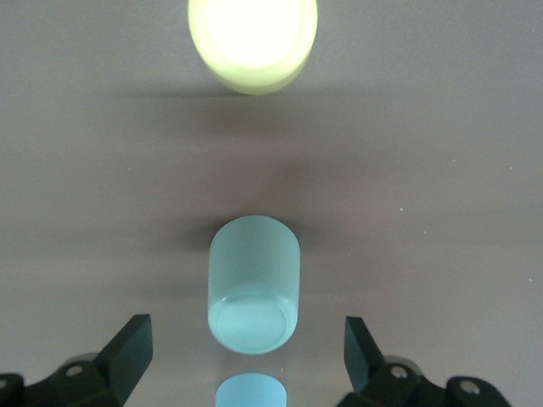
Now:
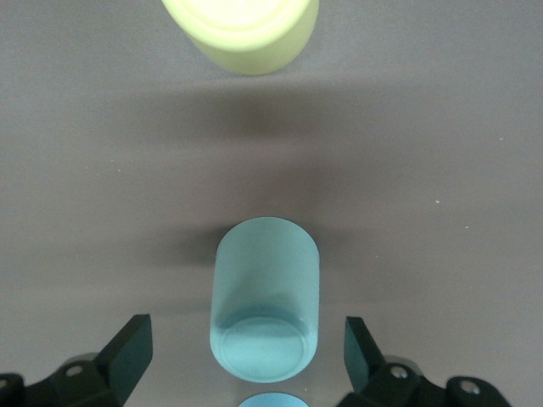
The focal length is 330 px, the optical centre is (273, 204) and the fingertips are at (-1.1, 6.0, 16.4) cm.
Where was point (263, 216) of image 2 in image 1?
[254, 214]
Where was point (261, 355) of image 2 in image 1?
[251, 330]
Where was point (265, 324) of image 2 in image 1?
[255, 304]
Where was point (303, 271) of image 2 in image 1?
[287, 263]
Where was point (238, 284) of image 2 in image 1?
[233, 271]
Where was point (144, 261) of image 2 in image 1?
[145, 249]
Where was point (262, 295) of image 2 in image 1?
[252, 281]
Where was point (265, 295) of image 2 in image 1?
[255, 281]
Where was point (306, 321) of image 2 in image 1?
[289, 303]
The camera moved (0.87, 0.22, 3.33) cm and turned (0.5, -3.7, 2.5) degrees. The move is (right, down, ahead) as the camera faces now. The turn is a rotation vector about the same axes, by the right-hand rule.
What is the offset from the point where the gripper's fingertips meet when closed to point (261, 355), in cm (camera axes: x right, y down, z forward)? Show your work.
Same point in image 1: (251, 330)
Lens distortion: small
Without the rotation = (251, 330) rotated by (-0.5, 3.7, -2.5) degrees = (278, 333)
Shift in y = 333 - 355 = -22 px
Pixels from centre = 333 - 204 = 129 px
Depth = (focal length * move down - pixels from centre * move ahead) / shift = (330 * 0.22 - 129 * 3.33) / (-22) = (72.6 - 429.57) / (-22) = -356.97 / (-22) = 16.2 cm
Right of the camera = (x - centre x) * depth / focal length = (261 - 273) * 16.2 / 330 = -0.6 cm
Down from the camera = (y - centre y) * depth / focal length = (355 - 204) * 16.2 / 330 = 7.4 cm
From the fingertips = (right, down, depth) - fingertips = (-0.6, 7.4, 16.2) - (-1.1, 6.0, 16.4) = (0.5, 1.4, -0.2) cm
Between the fingers? maybe
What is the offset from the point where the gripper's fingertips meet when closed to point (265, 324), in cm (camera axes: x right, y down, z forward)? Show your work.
Same point in image 1: (255, 304)
Lens distortion: small
Without the rotation = (255, 304) rotated by (-0.5, 3.7, -2.5) degrees = (281, 307)
Shift in y = 307 - 324 = -17 px
Pixels from centre = 307 - 204 = 103 px
Depth = (focal length * move down - pixels from centre * move ahead) / shift = (330 * 0.22 - 103 * 3.33) / (-17) = (72.6 - 342.99) / (-17) = -270.39 / (-17) = 15.9 cm
Right of the camera = (x - centre x) * depth / focal length = (265 - 273) * 15.9 / 330 = -0.4 cm
Down from the camera = (y - centre y) * depth / focal length = (324 - 204) * 15.9 / 330 = 5.8 cm
From the fingertips = (right, down, depth) - fingertips = (-0.4, 5.8, 15.9) - (-1.1, 6.0, 16.4) = (0.7, -0.2, -0.5) cm
Between the fingers? yes
